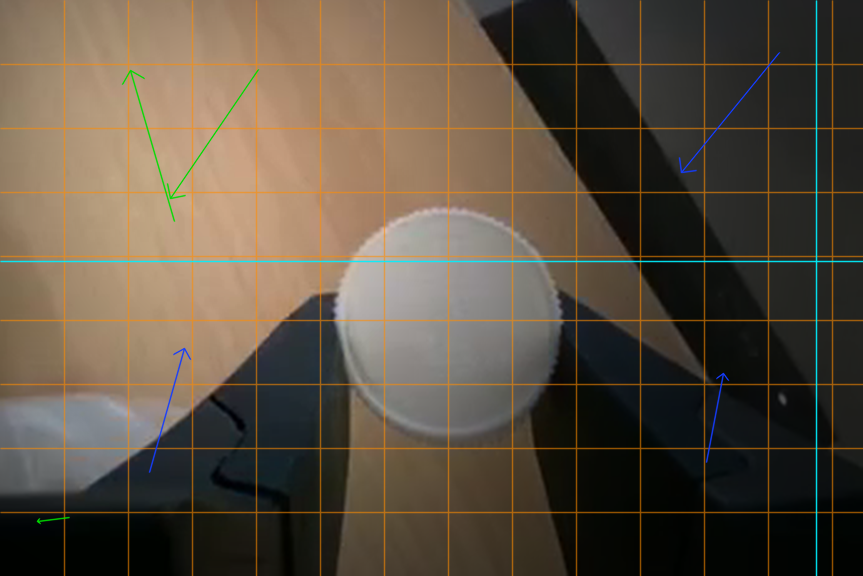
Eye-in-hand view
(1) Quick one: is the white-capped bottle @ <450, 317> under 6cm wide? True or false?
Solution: true
